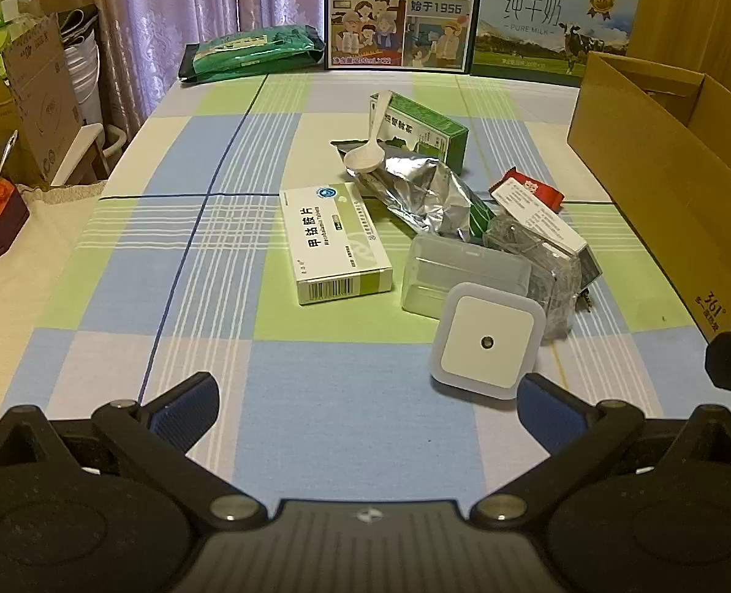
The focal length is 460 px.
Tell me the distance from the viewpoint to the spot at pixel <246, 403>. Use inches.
11.1 in
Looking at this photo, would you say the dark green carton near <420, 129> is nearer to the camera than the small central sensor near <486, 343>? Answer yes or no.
no
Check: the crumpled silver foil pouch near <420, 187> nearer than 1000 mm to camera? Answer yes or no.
yes
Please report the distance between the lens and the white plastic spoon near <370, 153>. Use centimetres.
39.2 cm
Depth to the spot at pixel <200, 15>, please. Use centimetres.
128.4 cm
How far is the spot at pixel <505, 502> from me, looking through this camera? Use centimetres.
6.3 cm
